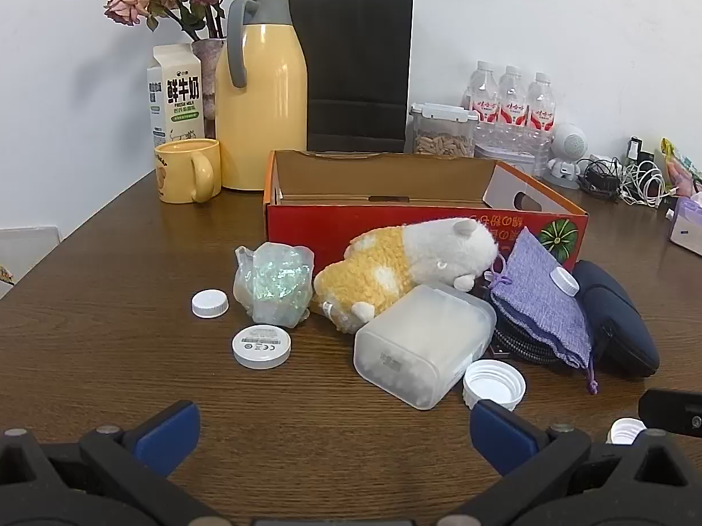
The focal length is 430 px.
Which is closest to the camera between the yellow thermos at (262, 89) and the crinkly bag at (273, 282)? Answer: That would be the crinkly bag.
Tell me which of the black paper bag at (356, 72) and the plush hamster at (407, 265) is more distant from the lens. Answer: I think the black paper bag.
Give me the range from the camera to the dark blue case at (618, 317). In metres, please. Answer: Its depth is about 0.268 m.
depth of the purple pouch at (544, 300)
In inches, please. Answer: I'd estimate 11.4 in.
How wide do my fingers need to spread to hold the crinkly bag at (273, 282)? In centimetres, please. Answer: Something like 5.5 cm.
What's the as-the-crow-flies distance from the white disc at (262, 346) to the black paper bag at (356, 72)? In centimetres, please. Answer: Roughly 55.0 cm.
